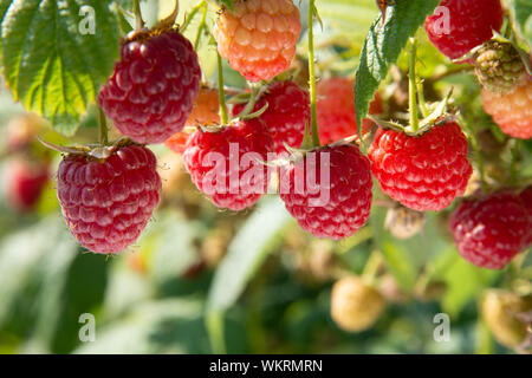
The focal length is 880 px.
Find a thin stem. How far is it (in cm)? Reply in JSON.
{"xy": [413, 88], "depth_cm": 17.5}
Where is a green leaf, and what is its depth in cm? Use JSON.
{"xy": [246, 254], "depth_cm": 27.2}
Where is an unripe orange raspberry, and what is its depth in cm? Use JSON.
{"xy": [355, 304], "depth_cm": 28.1}
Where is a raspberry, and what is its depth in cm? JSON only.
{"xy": [151, 86], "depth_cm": 16.4}
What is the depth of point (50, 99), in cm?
16.4
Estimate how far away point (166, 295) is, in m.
0.37
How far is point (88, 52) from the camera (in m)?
0.16
